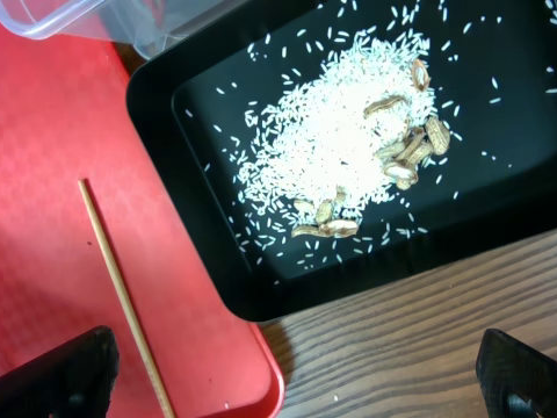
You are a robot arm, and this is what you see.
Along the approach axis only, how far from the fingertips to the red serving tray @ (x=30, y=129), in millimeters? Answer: 232 mm
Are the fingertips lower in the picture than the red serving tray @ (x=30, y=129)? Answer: yes
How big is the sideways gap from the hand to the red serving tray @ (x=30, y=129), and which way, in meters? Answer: 0.221 m to the left
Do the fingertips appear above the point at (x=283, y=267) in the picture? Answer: no
